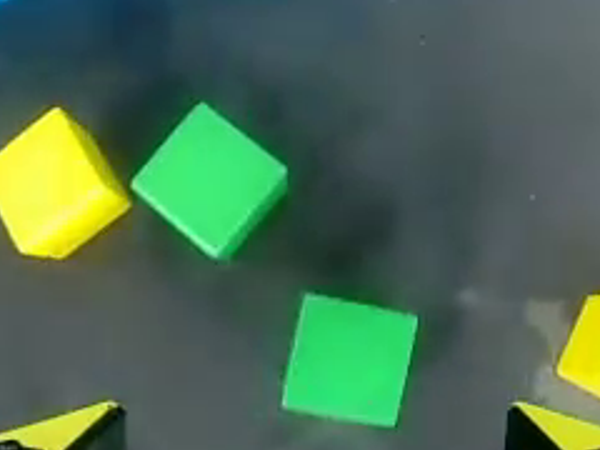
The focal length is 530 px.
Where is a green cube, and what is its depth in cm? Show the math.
Pixel: (348, 358)
Edge pixels: (291, 351), (409, 374)
Apparent span = sqrt((409 - 291)**2 + (374 - 351)**2) = 120 px
Actual span ~ 2.9 cm
Distance from the camera = focal length * actual span / apparent span = 530 * 2.9 / 120 = 12.8 cm
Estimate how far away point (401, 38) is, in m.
0.168
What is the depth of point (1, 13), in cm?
16.2
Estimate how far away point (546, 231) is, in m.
0.162
